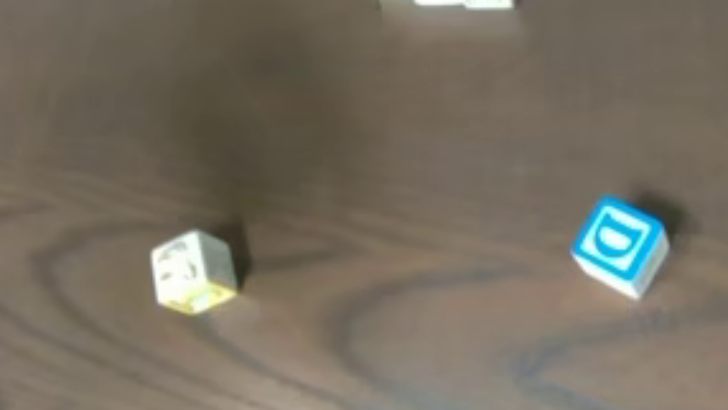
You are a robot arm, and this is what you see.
Suppose the image is mirrored so that its left and right trade places. Is the cube seen at (x=194, y=271) then on the left or right side? Answer: right
Which side of the frame, right or left, holds the cube seen at (x=194, y=271)? Answer: left
